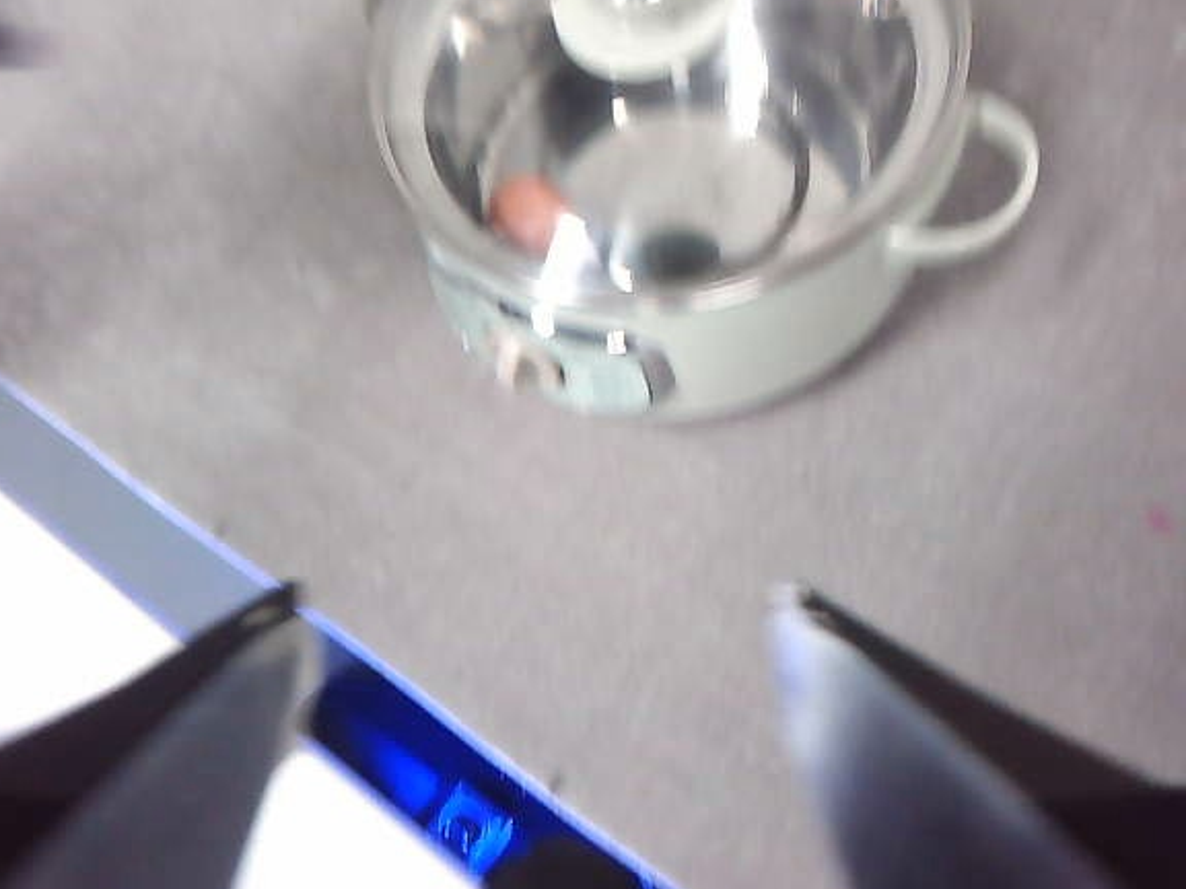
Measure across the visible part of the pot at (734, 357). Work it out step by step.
True size ≈ 24.8 cm
Edge pixels: (392, 179), (1034, 179)
Apparent size = 1034 - 392 = 642 px
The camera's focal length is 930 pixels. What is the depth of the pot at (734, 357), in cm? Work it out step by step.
Distance = focal length * true size / apparent size = 930 * 24.8 / 642 = 35.9 cm
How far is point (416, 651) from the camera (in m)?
0.45
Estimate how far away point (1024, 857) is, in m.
0.08
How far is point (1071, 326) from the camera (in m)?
0.45
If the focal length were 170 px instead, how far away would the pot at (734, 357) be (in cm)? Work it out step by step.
Distance = focal length * true size / apparent size = 170 * 24.8 / 642 = 6.6 cm
